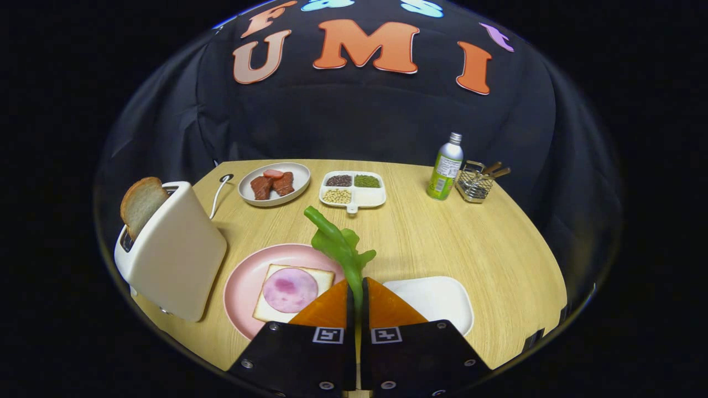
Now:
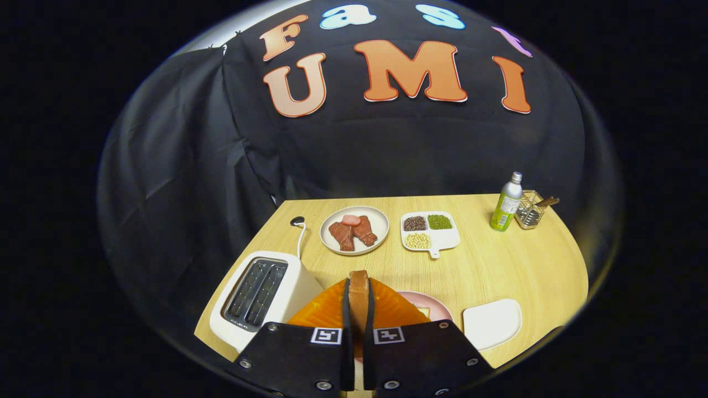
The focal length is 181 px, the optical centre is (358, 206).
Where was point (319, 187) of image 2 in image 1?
[259, 153]
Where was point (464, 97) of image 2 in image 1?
[414, 70]
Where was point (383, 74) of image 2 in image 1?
[336, 46]
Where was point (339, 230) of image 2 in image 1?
[258, 182]
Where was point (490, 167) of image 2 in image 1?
[436, 141]
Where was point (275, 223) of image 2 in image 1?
[206, 181]
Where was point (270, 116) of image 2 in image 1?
[229, 84]
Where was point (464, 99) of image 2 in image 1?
[413, 71]
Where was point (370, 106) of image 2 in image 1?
[317, 73]
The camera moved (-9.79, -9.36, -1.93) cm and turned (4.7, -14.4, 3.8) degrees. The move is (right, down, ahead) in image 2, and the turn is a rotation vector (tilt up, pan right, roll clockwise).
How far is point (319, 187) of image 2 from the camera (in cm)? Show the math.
In image 1: (259, 153)
Lens distortion: too large to triangulate
Depth ≈ 88.2 cm
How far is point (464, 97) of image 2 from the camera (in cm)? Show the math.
In image 1: (414, 70)
Lens distortion: too large to triangulate
Depth ≈ 43.2 cm
